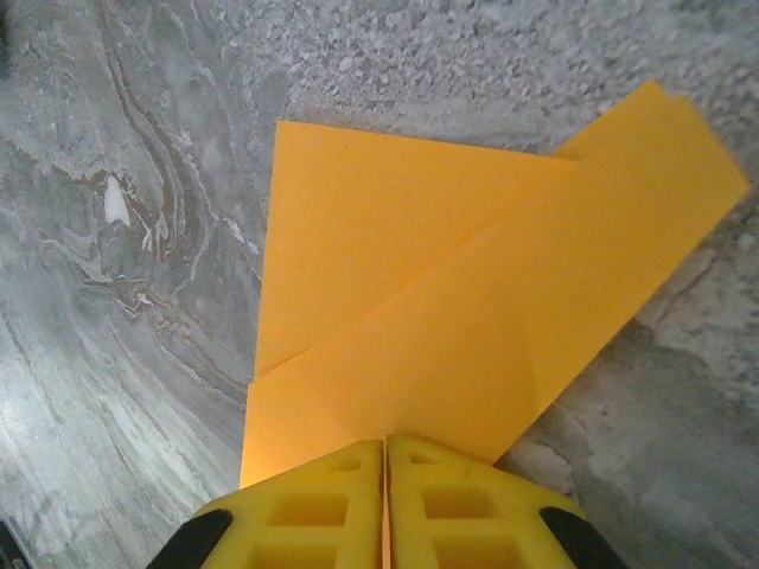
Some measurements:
[request] Vertical offset of the paper plane at (415, 298) w.r.t. gripper axis, end-effector frame. (in centimetres) Just the number. Count up as positive.
[reply] +3.6
[request] What lateral correction lines the TCP up with the paper plane at (415, 298)? (in centimetres) Just the number. Positive means right.
[reply] +0.5
